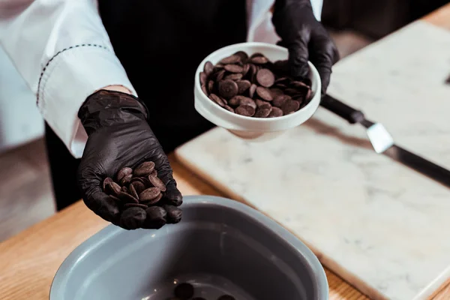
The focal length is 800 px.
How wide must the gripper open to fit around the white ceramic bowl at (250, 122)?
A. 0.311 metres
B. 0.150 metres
B
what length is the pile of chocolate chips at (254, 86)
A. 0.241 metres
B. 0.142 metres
B
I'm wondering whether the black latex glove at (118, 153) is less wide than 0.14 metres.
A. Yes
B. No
A
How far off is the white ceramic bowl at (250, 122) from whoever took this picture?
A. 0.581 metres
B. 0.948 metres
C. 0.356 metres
B
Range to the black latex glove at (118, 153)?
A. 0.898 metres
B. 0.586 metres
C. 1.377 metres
A
